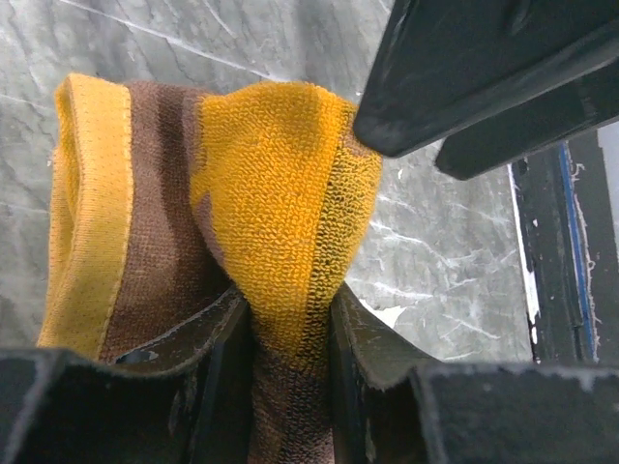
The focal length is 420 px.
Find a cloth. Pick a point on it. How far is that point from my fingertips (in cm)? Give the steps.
Where the fingertips would meet: at (295, 283), depth ≈ 14.9 cm
Cloth: at (215, 186), depth ≈ 11.2 cm
Ahead = object depth − fingertip depth = 11.2 − 14.9 = -3.7 cm
Right of the fingertips ≈ -2.0 cm
Down from the fingertips ≈ -3.1 cm
Distance = √(ahead² + right² + down²) = √((-3.7)² + (-2.0)² + (-3.1)²) = 5.2 cm
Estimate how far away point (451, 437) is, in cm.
3.1
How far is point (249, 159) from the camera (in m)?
0.108
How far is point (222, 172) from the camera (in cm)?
11.1
